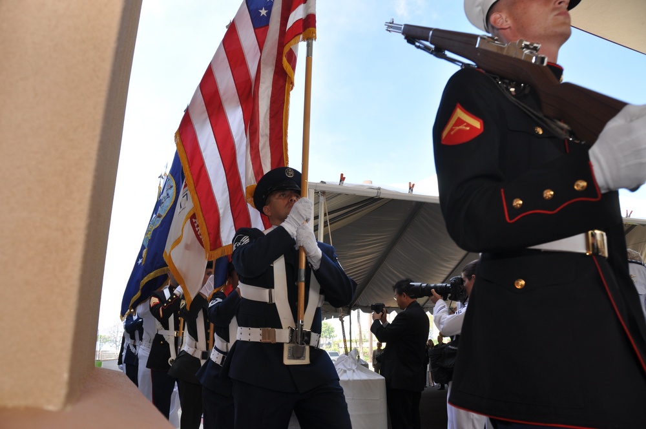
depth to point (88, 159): 1.67 meters
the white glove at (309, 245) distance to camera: 3.31 meters
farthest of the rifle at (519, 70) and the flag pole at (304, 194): the flag pole
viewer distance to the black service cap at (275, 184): 3.69 meters
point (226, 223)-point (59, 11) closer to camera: point (59, 11)
